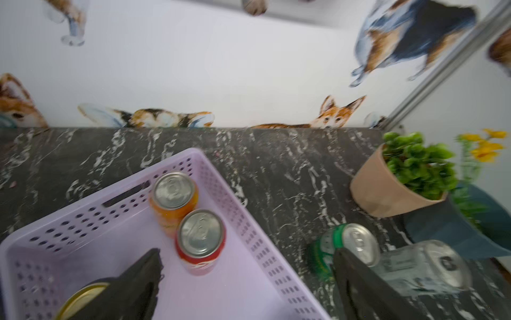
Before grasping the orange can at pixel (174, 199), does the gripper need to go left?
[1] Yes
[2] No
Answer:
[1] Yes
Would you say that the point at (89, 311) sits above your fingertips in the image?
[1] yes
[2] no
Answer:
[2] no
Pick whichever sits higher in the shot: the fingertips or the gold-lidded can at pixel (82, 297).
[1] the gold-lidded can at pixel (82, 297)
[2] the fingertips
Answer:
[2] the fingertips
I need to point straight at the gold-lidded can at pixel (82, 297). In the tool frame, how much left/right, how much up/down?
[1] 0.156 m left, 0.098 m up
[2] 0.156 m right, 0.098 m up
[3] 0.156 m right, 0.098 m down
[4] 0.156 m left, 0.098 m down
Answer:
[4] 0.156 m left, 0.098 m down
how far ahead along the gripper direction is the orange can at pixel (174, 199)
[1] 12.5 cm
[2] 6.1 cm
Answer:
[1] 12.5 cm
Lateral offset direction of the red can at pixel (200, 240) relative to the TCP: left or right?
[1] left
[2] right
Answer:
[1] left
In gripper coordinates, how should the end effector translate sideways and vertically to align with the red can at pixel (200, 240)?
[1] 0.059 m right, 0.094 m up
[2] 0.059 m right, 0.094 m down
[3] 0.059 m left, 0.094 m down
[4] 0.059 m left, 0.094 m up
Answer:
[3] 0.059 m left, 0.094 m down
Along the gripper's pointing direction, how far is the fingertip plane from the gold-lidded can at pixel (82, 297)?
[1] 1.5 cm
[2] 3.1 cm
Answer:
[2] 3.1 cm
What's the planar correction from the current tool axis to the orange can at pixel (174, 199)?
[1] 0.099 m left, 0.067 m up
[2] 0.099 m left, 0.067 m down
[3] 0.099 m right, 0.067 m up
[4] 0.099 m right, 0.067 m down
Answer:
[2] 0.099 m left, 0.067 m down
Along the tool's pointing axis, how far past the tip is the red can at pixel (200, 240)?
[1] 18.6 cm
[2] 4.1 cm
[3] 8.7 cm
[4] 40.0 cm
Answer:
[3] 8.7 cm
